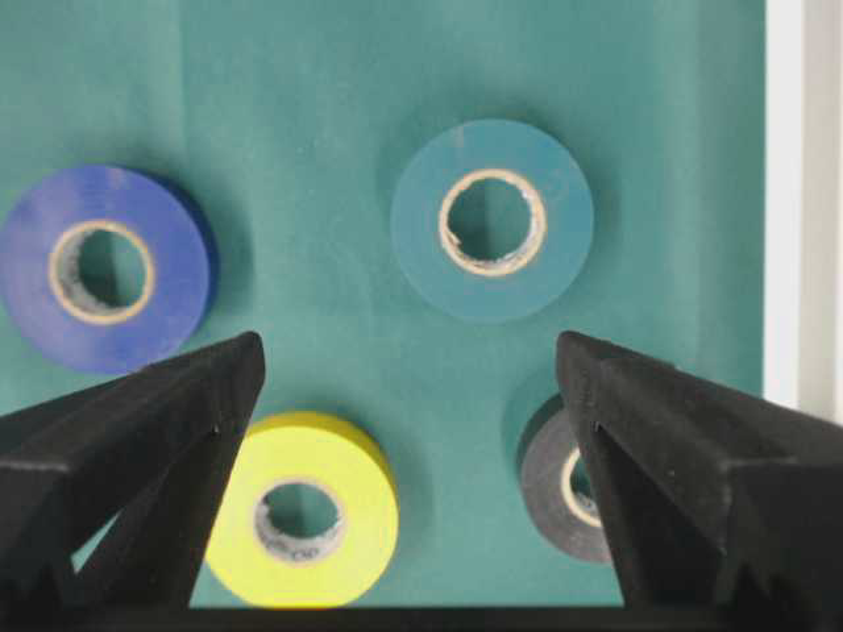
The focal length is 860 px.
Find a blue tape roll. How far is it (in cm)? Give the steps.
Position in the image: (507, 289)
Endpoints: (491, 120), (491, 321)
Size in the image = 321 - 120 = 201 px
Actual size ≈ 7.0 cm
Distance = focal length * actual size / size in the image = 860 * 7.0 / 201 = 30.0 cm
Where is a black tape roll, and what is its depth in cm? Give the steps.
Position in the image: (567, 516)
Endpoints: (538, 432), (576, 558)
Size in the image = sqrt((576 - 538)^2 + (558 - 432)^2) = 132 px
Actual size ≈ 5.0 cm
Distance = focal length * actual size / size in the image = 860 * 5.0 / 132 = 32.6 cm
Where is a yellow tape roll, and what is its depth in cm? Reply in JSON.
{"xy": [273, 569], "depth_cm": 32.2}
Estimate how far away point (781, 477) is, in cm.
8.6
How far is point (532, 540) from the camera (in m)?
0.331
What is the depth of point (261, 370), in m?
0.155
